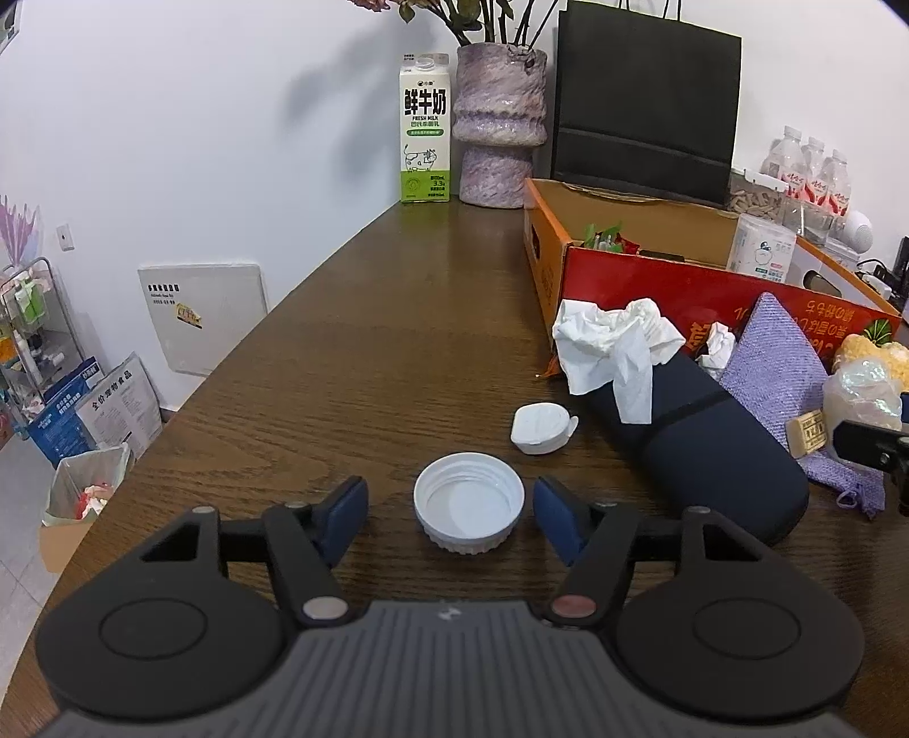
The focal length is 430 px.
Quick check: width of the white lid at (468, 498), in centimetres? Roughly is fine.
I'd say 4 cm.

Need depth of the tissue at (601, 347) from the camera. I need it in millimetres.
I'd estimate 189 mm.

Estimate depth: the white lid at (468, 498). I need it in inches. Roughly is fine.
Roughly 6 in from the viewpoint.

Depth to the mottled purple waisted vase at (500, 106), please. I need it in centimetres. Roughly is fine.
It's about 47 cm away.

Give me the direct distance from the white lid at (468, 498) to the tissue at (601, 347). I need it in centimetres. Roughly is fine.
9 cm or so.

